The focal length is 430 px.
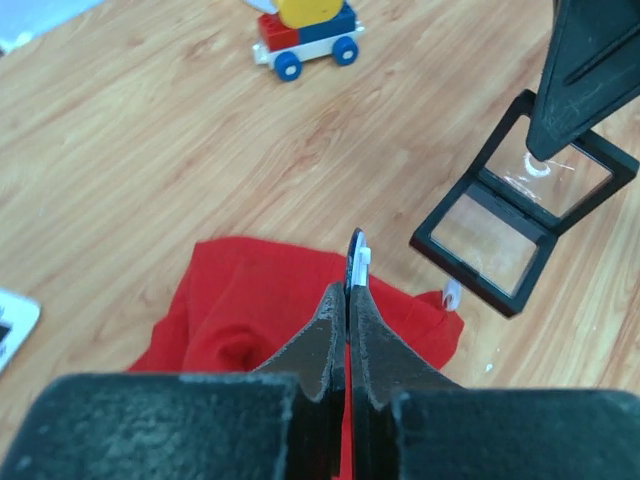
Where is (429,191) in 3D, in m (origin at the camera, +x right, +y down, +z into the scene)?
(0.097, -0.043, 0.378)

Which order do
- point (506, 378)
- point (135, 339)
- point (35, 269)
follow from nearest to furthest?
point (506, 378) < point (135, 339) < point (35, 269)

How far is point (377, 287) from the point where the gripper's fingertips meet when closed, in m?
0.123

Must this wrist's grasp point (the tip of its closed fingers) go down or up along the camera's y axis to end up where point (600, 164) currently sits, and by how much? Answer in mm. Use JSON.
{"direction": "up", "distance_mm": 57}

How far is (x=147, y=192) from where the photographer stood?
38.5 centimetres

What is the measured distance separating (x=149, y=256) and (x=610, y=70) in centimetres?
32.7

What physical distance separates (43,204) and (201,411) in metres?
0.416

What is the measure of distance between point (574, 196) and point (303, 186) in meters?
0.221

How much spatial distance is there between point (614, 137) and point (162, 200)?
17.04 inches

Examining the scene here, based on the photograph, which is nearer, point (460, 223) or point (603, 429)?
point (603, 429)

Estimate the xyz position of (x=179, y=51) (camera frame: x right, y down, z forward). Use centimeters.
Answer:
(-15.1, -20.4, 48.0)

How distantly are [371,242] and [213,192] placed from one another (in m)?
0.144

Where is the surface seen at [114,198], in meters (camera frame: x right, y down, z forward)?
(-0.175, -0.035, 0.383)

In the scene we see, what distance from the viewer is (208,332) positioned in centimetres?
24.0

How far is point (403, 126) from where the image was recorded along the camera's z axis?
0.418 metres

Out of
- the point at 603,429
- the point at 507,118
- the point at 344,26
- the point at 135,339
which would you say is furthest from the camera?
the point at 344,26

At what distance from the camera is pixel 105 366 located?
1.017ft

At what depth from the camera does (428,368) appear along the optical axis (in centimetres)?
7.9

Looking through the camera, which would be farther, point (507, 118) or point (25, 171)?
point (25, 171)

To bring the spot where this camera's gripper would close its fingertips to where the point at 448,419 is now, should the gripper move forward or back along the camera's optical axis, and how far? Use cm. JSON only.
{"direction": "back", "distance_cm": 11.7}

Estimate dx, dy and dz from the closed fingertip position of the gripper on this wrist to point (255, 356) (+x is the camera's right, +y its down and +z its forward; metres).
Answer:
(-0.046, 0.046, 0.095)

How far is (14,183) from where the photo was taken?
0.394 meters

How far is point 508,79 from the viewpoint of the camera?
450mm

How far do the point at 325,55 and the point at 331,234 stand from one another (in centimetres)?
22.7

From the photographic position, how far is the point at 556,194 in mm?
235

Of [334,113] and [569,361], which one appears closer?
[569,361]

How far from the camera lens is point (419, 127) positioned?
1.366 feet
